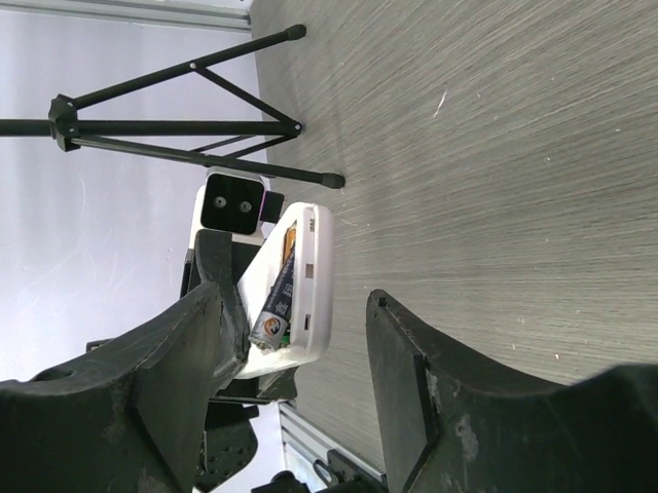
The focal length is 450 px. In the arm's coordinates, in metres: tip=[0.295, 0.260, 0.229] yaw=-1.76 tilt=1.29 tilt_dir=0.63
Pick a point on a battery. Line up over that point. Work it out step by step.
Battery: at (271, 323)
Where the gripper would land: (291, 298)
Offset right in the picture ≈ 0.005 m (measured parallel to the ground, though from here the point appears left of the landing spot)
Offset up in the picture ≈ -0.006 m
Picture right, in the arm's axes = (cos(yaw), sin(yaw)) = (cos(-1.76), sin(-1.76)) = (-0.188, -0.982)
Picture up, in the arm's axes = (-sin(yaw), cos(yaw)) = (0.982, -0.188)
Move = offset right * picture right + offset up * picture up = 0.005 * (-0.188, -0.982) + (-0.006) * (0.982, -0.188) = (-0.007, -0.004) m
Target = tip + move = (0.295, 0.260) + (-0.007, -0.004) = (0.288, 0.256) m
Distance to move = sqrt((-0.007)^2 + (-0.004)^2) = 0.008 m
Lined up already (within 0.02 m)? 0.008 < 0.02, so yes
